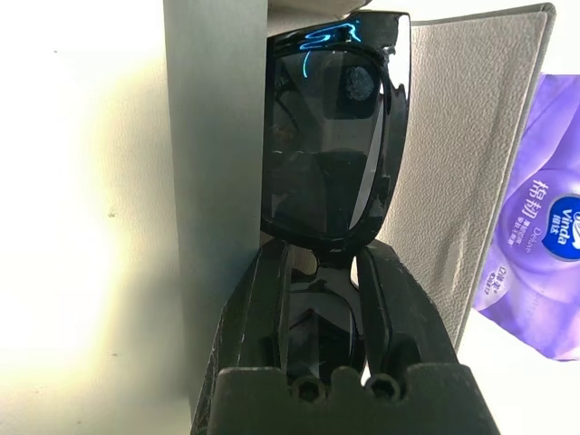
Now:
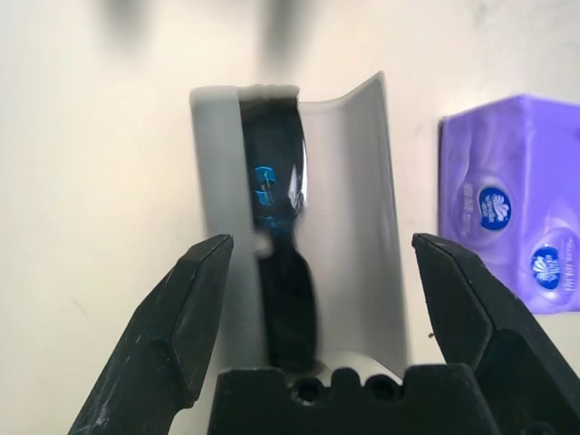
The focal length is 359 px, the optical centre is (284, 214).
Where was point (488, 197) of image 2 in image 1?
[568, 211]
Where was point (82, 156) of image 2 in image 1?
out of view
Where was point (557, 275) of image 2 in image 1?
out of view
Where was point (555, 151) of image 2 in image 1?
out of view
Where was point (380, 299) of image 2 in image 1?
hidden
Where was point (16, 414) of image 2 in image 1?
out of view
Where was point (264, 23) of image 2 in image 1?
out of view
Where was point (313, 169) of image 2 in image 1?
hidden
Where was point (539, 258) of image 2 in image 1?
out of view
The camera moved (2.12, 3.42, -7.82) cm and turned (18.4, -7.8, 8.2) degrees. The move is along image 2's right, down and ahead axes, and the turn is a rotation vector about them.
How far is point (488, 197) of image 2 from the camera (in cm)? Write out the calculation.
In image 1: (568, 211)
Lens distortion: small
Corrected for the turn = (568, 211) rotated by (-18.4, 7.8, -8.2) degrees = (675, 285)
Shift in x = 675 − 488 = 187 px
Pixels from centre = 675 − 284 = 391 px
Depth = (focal length × move right − pixels from centre × move ahead) / shift = (359 × 2.12 − 391 × (-7.82)) / 187 = (761.08 − (-3057.62)) / 187 = 3818.7 / 187 = 20.4 cm
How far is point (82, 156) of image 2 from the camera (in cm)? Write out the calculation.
In image 1: out of view, so can't triangulate
Depth ≈ 17.2 cm
